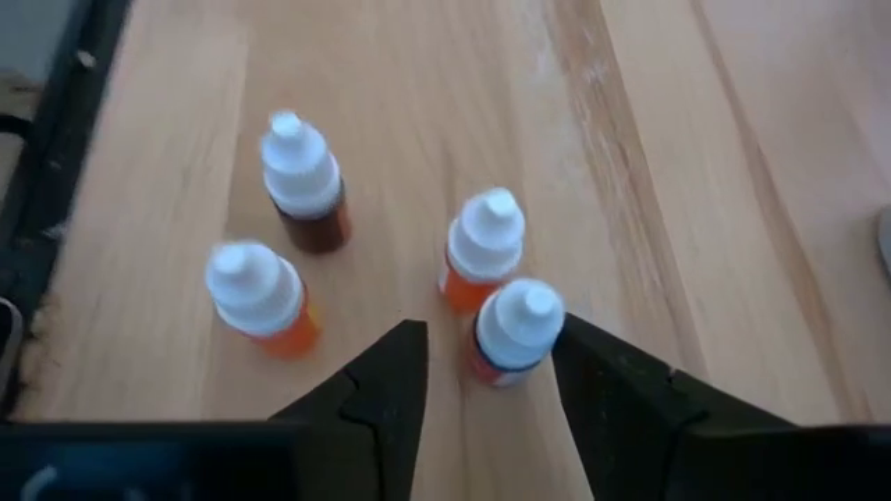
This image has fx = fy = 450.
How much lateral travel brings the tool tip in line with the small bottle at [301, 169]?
1.7 in to the left

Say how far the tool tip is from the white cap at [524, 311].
1.1 in

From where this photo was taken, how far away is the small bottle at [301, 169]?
3.9 in

